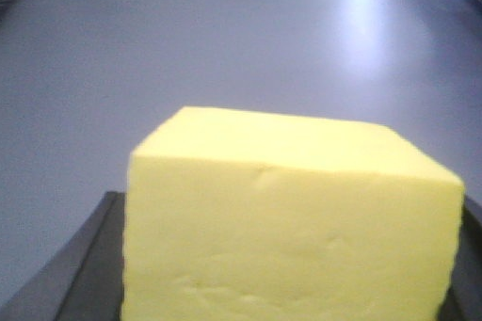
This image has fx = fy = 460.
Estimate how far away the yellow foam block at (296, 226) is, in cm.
8.0
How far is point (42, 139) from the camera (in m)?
1.736
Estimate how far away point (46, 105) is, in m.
1.910
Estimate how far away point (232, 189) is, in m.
0.080
